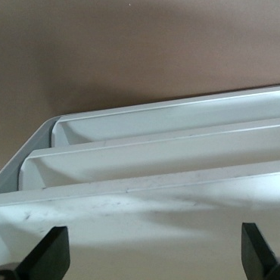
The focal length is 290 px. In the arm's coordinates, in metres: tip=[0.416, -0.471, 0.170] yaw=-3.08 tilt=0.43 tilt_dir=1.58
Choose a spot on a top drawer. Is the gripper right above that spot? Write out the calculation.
Top drawer: at (174, 196)
Spot straight below the gripper: (159, 206)
Offset right in the image ≈ 0.009 m
Offset up in the image ≈ 0.007 m
Image right, in the arm's axes = (cos(yaw), sin(yaw)) = (cos(-3.08), sin(-3.08)) = (-0.998, -0.062)
Image up, in the arm's axes = (-sin(yaw), cos(yaw)) = (0.062, -0.998)
Move = offset right × image right + offset up × image up = 0.009 × (-0.998, -0.062) + 0.007 × (0.062, -0.998) = (-0.009, -0.008) m
Goal = tip + move = (0.416, -0.471) + (-0.009, -0.008) = (0.407, -0.479) m
Length of the move = √((-0.009)² + (-0.008)²) = 0.012 m
Lined up (within 0.02 m)? 0.012 < 0.02, so yes
